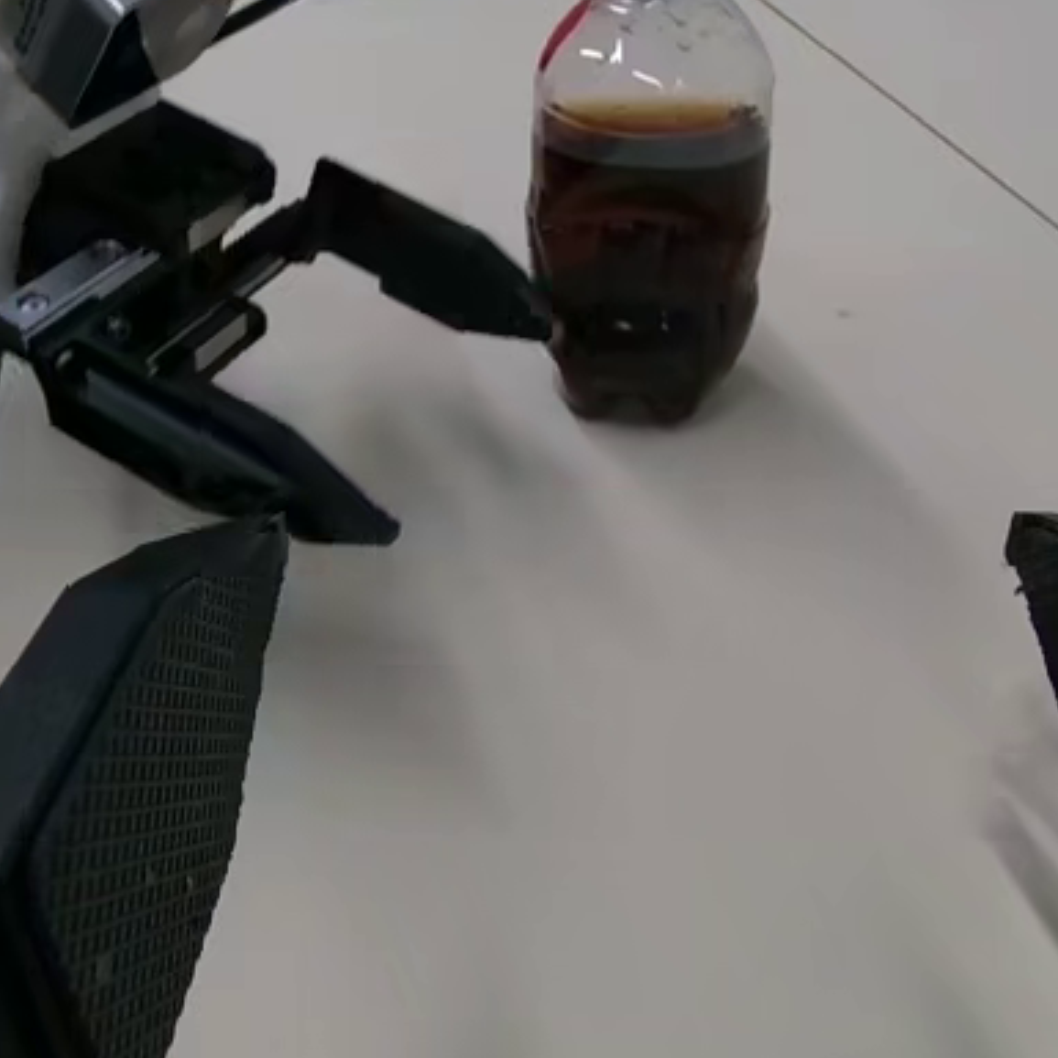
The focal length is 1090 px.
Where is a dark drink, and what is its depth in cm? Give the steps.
Pixel: (638, 265)
Endpoints: (532, 125), (771, 136)
Span in pixels = √((771 − 532)² + (136 − 125)²) = 239 px
True span ≈ 6.5 cm
Distance from the camera = focal length × true span / span in pixels = 1090 × 6.5 / 239 = 29.6 cm
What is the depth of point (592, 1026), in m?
0.20
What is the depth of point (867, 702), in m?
0.25
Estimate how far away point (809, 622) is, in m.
0.27
